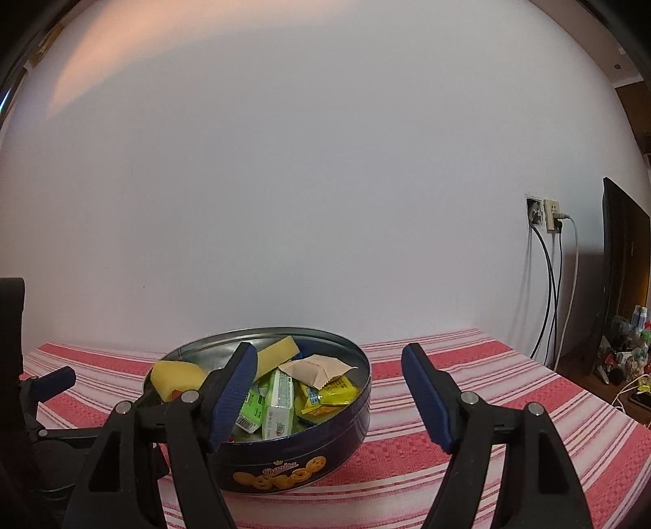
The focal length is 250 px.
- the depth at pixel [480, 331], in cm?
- roughly 52.5 cm
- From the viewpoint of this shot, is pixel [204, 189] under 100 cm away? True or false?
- true
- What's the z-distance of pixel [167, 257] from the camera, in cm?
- roughly 42.6 cm
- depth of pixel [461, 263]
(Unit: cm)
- roughly 50.1 cm
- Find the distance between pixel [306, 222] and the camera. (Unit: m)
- roughly 0.450 m
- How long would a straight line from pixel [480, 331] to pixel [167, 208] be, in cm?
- roughly 75.1 cm
